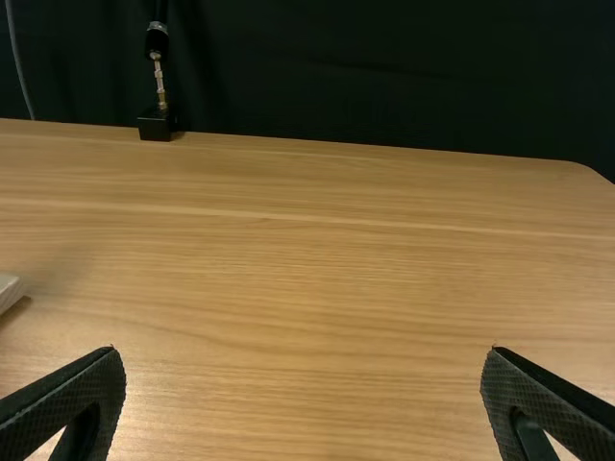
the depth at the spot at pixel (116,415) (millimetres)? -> From the lens, the spot at pixel (116,415) is about 93 mm away.
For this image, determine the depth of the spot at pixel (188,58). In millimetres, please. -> From the viewpoint of this photo, the spot at pixel (188,58) is 646 mm away.
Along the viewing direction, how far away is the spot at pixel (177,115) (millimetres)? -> The spot at pixel (177,115) sits 624 mm from the camera.
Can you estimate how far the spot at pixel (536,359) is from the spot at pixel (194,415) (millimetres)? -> Straight-line distance, the spot at pixel (194,415) to the spot at pixel (536,359): 251 mm.
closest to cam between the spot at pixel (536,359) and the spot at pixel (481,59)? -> Out of the spot at pixel (536,359) and the spot at pixel (481,59), closest to the camera is the spot at pixel (536,359).
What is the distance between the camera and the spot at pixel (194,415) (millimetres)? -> As far as I can tell, the spot at pixel (194,415) is 229 mm from the camera.
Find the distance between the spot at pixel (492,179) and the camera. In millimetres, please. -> The spot at pixel (492,179) is at a depth of 538 mm.
